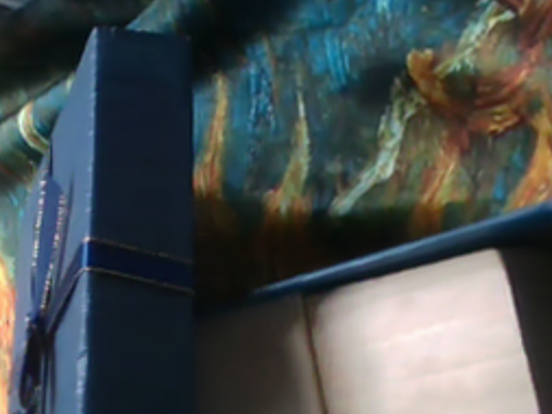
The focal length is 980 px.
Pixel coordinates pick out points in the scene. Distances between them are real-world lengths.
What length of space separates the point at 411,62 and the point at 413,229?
56 millimetres

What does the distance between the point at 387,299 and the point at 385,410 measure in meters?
0.029

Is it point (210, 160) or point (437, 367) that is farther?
point (210, 160)

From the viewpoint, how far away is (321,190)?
0.358 metres

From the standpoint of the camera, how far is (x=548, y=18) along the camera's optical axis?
313 millimetres

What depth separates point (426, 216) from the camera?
0.332 m

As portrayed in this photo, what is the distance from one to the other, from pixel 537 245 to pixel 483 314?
0.022 meters

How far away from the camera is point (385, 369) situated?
272 mm

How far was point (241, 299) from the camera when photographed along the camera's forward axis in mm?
302

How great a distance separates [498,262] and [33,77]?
0.822 ft

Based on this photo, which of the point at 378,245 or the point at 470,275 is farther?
the point at 378,245

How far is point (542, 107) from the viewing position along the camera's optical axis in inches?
12.18

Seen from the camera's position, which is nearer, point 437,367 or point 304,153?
point 437,367

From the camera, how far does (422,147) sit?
0.339 m

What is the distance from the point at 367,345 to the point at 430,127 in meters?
0.093

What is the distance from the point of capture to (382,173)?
1.133 ft

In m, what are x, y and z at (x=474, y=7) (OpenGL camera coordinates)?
(0.063, 0.064, -0.327)

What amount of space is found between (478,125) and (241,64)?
10.4 centimetres

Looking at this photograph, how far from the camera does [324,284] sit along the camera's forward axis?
0.280 metres

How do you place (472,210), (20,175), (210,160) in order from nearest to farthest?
(472,210), (210,160), (20,175)

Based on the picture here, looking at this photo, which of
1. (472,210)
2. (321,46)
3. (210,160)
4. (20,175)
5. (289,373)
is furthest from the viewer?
(20,175)

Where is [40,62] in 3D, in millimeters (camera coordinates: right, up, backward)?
(-102, 63, -420)

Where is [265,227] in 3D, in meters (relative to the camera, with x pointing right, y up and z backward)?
(-0.004, -0.008, -0.370)
